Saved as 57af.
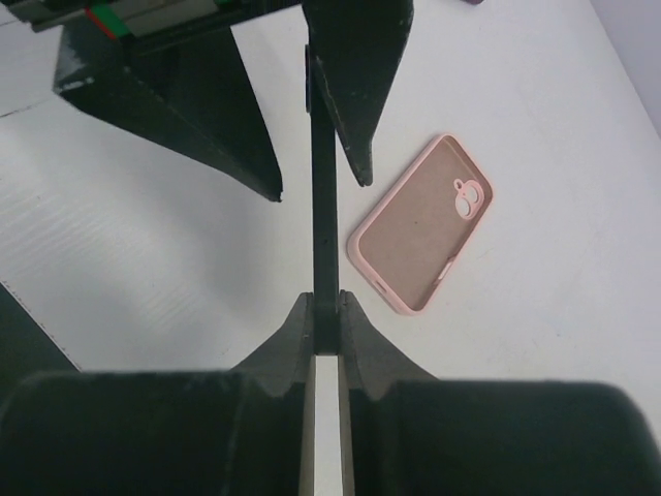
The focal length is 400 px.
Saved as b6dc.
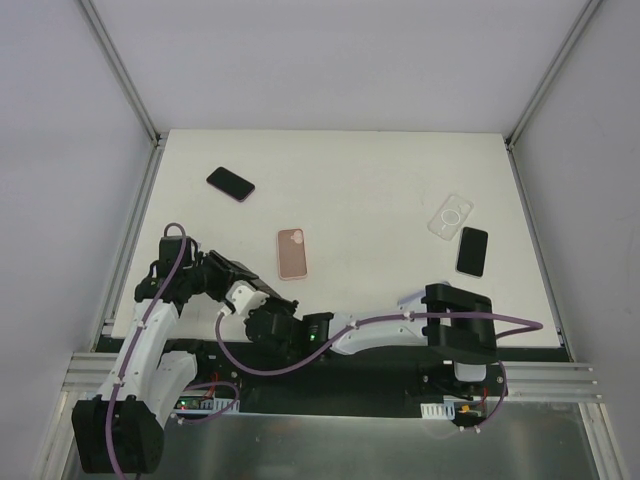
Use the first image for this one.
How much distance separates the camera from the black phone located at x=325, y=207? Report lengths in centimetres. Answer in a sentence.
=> The black phone located at x=325, y=207 is at a depth of 12 cm.
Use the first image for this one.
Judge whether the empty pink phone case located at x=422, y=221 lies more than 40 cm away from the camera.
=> No
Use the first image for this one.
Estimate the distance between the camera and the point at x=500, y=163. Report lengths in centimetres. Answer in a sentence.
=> From where the picture was taken, the point at x=500, y=163 is about 38 cm away.
